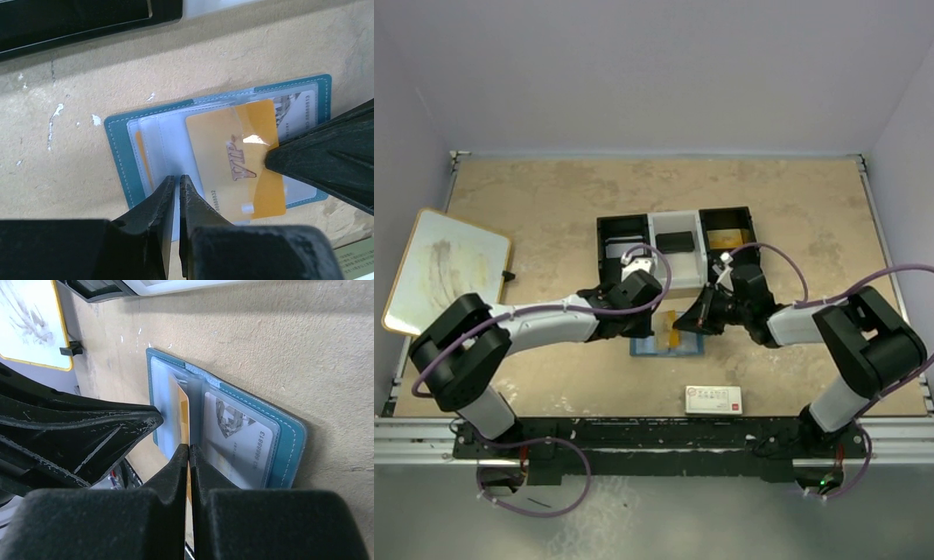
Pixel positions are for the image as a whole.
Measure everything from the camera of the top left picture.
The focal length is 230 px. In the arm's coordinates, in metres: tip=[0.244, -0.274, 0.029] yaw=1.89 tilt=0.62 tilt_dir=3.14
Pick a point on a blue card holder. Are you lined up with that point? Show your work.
Blue card holder: pixel (119, 152)
Going straight down, the gripper lands at: (173, 171)
Gap right in the image ≈ -0.035 m
Gap up in the image ≈ 0.017 m
Image right, in the arm's axes = (cos(yaw), sin(yaw)) = (cos(1.89), sin(1.89)) = (-0.314, 0.949)
Image up, in the arm's axes = (-sin(yaw), cos(yaw)) = (-0.949, -0.314)
Move = gap right × image right + gap up × image up = -0.035 × (-0.314, 0.949) + 0.017 × (-0.949, -0.314) = (-0.005, -0.039) m
Goal = tip + move = (0.244, -0.274) + (-0.005, -0.039) = (0.239, -0.313) m
Distance to move = √((-0.005)² + (-0.039)²) = 0.039 m
Lined up (within 0.02 m)? 0.039 ≥ 0.02, so no
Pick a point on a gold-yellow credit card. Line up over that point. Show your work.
Gold-yellow credit card: pixel (233, 154)
Going straight down, the gripper lands at: (173, 171)
Gap right in the image ≈ 0.038 m
Gap up in the image ≈ 0.015 m
Image right, in the arm's axes = (cos(yaw), sin(yaw)) = (cos(1.89), sin(1.89)) = (-0.314, 0.949)
Image up, in the arm's axes = (-sin(yaw), cos(yaw)) = (-0.949, -0.314)
Move = gap right × image right + gap up × image up = 0.038 × (-0.314, 0.949) + 0.015 × (-0.949, -0.314) = (-0.026, 0.031) m
Goal = tip + move = (0.244, -0.274) + (-0.026, 0.031) = (0.218, -0.243) m
Distance to move = √((-0.026)² + 0.031²) = 0.040 m
Already lined up (within 0.02 m)? 0.040 ≥ 0.02, so no
